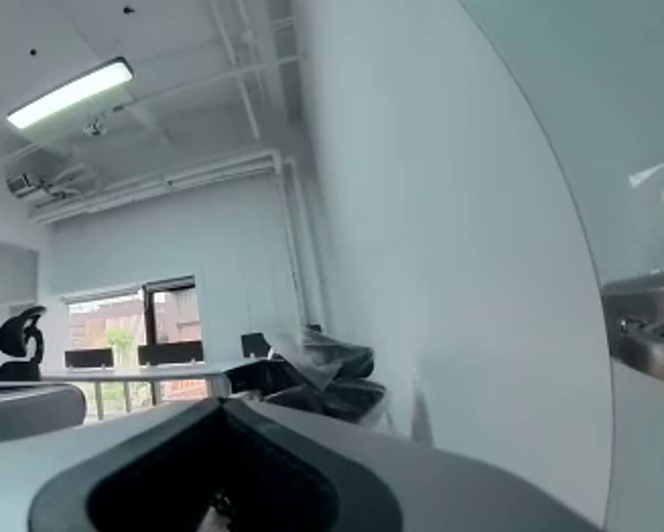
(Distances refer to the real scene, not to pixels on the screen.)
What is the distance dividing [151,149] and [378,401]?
12.583 feet

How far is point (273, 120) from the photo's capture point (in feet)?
11.69

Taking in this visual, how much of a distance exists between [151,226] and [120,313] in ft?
4.10

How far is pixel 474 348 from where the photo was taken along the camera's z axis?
781mm

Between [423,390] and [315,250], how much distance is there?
2.35 meters

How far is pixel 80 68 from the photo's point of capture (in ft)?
6.45

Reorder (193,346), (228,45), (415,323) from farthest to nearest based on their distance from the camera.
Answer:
1. (193,346)
2. (228,45)
3. (415,323)

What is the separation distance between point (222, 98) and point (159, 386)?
361.2 cm

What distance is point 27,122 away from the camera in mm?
1529

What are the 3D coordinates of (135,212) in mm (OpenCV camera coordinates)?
(-2484, -696, 3327)

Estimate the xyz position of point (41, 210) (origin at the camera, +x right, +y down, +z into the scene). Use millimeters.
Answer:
(-3841, -749, 2869)

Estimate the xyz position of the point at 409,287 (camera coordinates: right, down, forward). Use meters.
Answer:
(0.292, 0.080, 1.200)

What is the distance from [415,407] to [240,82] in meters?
2.94

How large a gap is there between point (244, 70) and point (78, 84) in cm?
130.2

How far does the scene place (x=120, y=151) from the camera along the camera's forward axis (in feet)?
10.71

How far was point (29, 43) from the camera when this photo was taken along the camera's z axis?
4.761 feet

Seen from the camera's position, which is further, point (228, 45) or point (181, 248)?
point (181, 248)

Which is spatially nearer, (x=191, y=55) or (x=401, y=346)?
(x=401, y=346)

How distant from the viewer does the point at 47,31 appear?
1463 mm

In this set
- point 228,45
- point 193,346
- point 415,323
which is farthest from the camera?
point 193,346

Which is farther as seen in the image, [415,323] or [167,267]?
[167,267]

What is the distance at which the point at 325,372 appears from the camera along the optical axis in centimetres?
120.4

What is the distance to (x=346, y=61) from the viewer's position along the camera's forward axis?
126.3 cm
